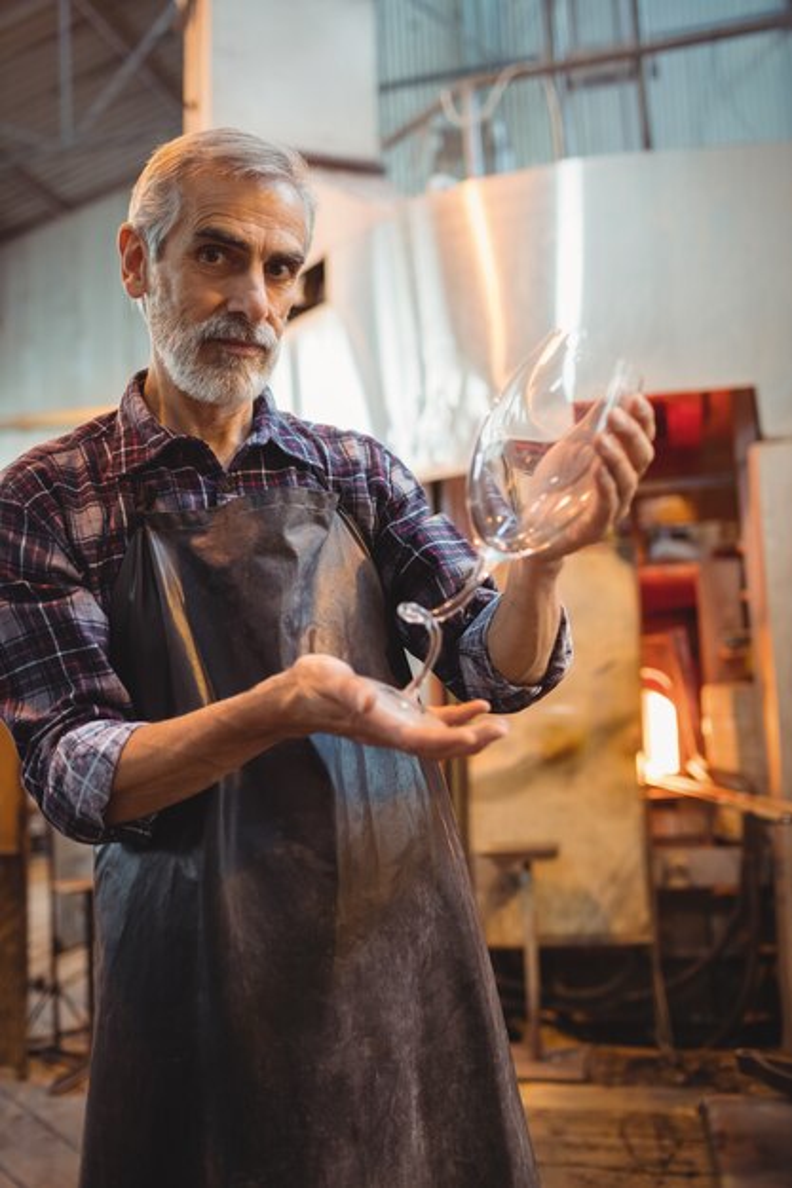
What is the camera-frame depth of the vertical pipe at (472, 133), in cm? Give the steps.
Opposite edges: (469, 89), (475, 178)
Physical size across the line of sight ~ 35.4 cm
Apparent size = sqrt((475 - 469)**2 + (178 - 89)**2) = 89 px
Focal length ~ 1070 px
Depth = focal length * physical size / apparent size = 1070 * 35.4 / 89 = 425.6 cm
